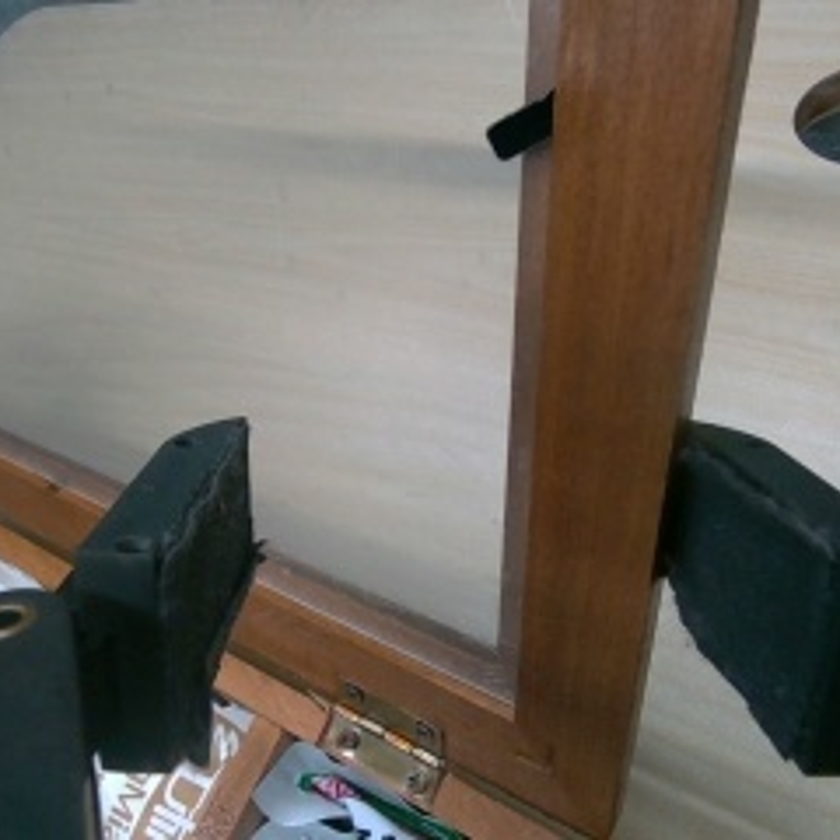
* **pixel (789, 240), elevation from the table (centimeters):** 0.0
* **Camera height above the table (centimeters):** 19.6
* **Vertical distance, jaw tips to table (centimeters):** 9.9
